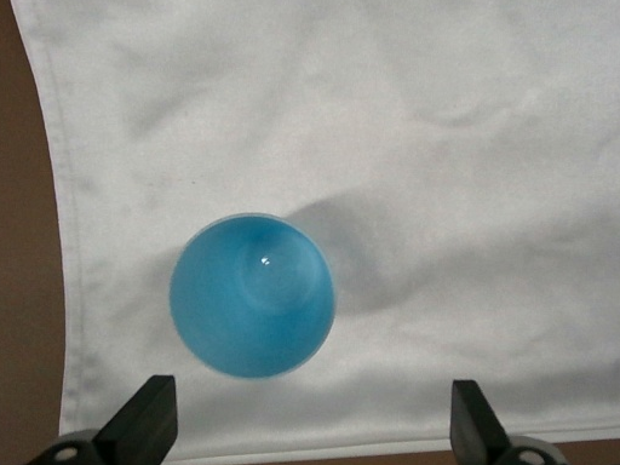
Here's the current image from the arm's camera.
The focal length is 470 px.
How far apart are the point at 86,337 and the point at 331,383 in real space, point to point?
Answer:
around 0.158 metres
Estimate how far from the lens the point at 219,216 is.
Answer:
around 0.297 metres
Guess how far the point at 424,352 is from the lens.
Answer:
around 0.287 metres
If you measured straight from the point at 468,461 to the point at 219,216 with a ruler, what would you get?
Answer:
around 0.210 metres
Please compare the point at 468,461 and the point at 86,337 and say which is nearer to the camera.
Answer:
the point at 468,461
